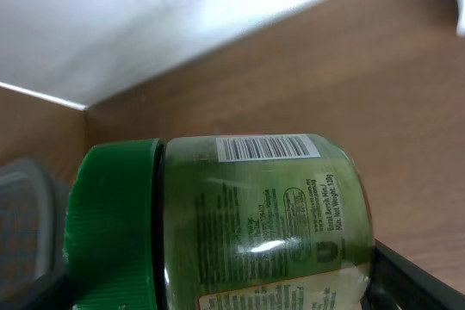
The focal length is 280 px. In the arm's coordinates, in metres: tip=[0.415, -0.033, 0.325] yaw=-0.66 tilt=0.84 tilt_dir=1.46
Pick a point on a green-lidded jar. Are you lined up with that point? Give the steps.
Green-lidded jar: pixel (252, 232)
Spot straight below the gripper: (231, 254)
Gap right in the image ≈ 0.019 m
Gap up in the image ≈ 0.008 m
Image right, in the arm's axes = (cos(yaw), sin(yaw)) = (cos(-0.66), sin(-0.66)) = (0.790, -0.613)
Image up, in the arm's axes = (-sin(yaw), cos(yaw)) = (0.613, 0.790)
Move = gap right · image right + gap up · image up = 0.019 · (0.790, -0.613) + 0.008 · (0.613, 0.790) = (0.020, -0.005) m
Target = tip + move = (0.415, -0.033) + (0.020, -0.005) = (0.435, -0.038) m
Distance to move = √(0.020² + (-0.005)²) = 0.021 m
Lined up (within 0.02 m)? 0.021 ≥ 0.02, so no
